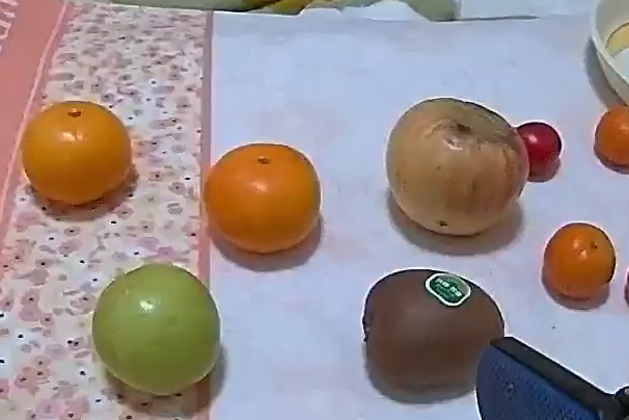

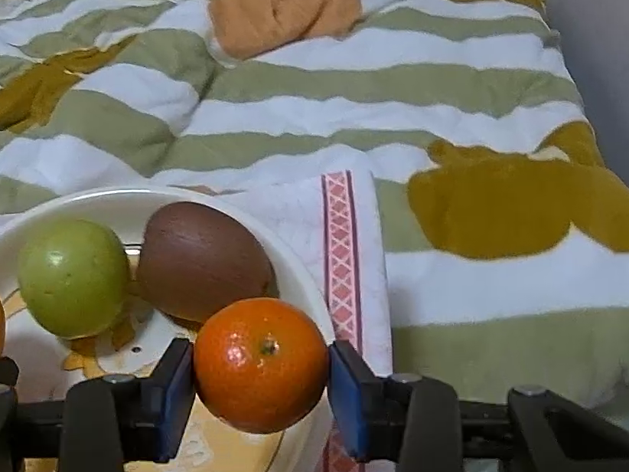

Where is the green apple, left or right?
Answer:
left
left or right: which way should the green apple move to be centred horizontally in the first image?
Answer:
right
